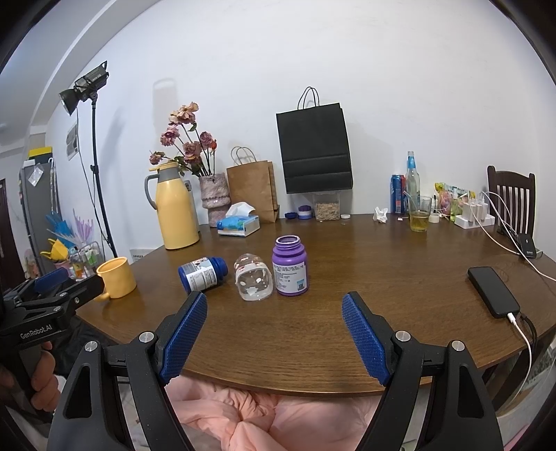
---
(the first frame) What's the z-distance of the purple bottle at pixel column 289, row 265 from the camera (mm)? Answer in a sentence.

From where the picture was taken, the purple bottle at pixel column 289, row 265 is about 357 mm away.

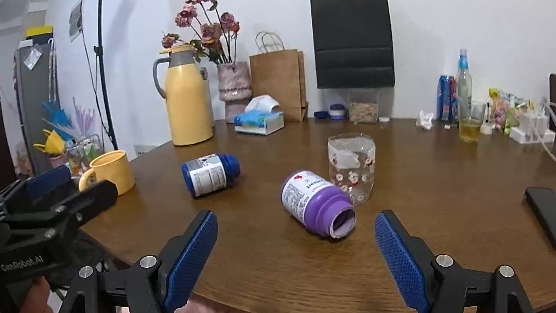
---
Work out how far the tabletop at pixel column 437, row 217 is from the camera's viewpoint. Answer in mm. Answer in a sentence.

In camera coordinates, the tabletop at pixel column 437, row 217 has a depth of 288 mm.

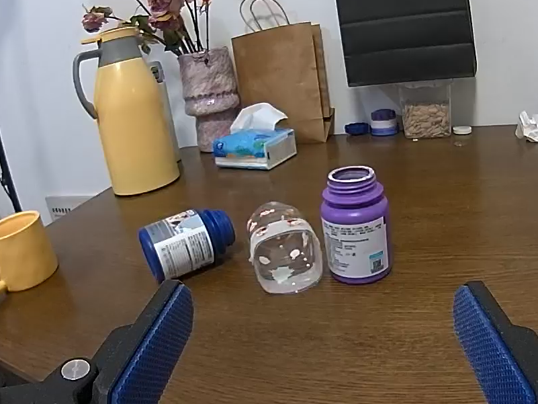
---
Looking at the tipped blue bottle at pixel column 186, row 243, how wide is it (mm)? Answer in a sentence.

The width across the tipped blue bottle at pixel column 186, row 243 works out to 65 mm.

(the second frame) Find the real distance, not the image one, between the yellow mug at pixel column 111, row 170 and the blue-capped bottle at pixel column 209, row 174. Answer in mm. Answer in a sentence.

The yellow mug at pixel column 111, row 170 and the blue-capped bottle at pixel column 209, row 174 are 234 mm apart.

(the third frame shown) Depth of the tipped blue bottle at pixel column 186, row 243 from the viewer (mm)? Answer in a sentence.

As far as I can tell, the tipped blue bottle at pixel column 186, row 243 is 401 mm from the camera.

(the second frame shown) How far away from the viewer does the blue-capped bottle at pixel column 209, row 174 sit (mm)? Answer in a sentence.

In camera coordinates, the blue-capped bottle at pixel column 209, row 174 has a depth of 383 mm.

